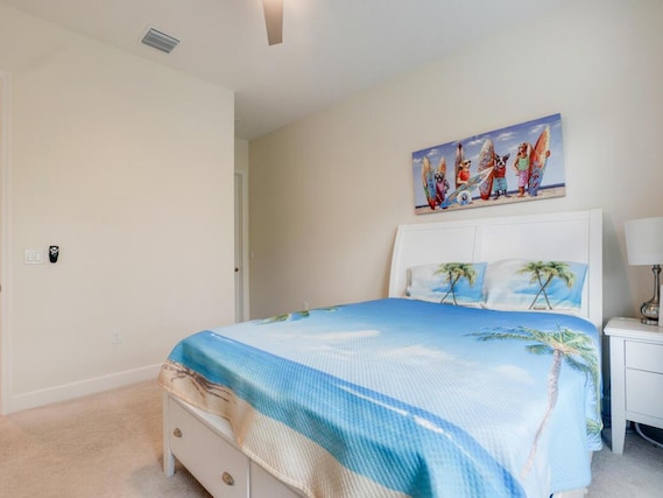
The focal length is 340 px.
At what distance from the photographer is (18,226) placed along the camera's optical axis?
233 cm

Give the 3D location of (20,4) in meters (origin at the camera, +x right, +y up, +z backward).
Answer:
(-2.17, 1.71, -2.27)

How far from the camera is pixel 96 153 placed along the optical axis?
270 centimetres

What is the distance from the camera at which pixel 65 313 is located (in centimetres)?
254

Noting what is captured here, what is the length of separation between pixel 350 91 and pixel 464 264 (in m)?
2.23

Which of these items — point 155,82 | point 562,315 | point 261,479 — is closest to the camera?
point 261,479

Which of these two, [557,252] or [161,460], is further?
[557,252]

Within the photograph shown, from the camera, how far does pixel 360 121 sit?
3696 millimetres

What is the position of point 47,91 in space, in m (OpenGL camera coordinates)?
(-2.15, 1.19, -2.47)

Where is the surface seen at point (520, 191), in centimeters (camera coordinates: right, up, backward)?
(144, 44, -262)

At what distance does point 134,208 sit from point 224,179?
37.4 inches

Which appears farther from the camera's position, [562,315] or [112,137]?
[112,137]

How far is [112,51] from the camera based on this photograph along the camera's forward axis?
2784 mm

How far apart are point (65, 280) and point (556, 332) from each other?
128 inches

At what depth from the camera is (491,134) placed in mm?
2747

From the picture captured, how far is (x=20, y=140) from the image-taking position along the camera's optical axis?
2.34 m

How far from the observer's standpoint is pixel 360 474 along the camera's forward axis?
0.79m

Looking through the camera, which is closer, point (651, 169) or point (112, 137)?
point (651, 169)

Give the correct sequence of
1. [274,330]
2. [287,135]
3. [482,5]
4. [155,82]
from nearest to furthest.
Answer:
1. [274,330]
2. [482,5]
3. [155,82]
4. [287,135]

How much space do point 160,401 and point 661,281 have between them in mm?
3470

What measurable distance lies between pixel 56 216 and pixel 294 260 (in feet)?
8.36

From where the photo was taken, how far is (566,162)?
244 centimetres

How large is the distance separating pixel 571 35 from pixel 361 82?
1736mm
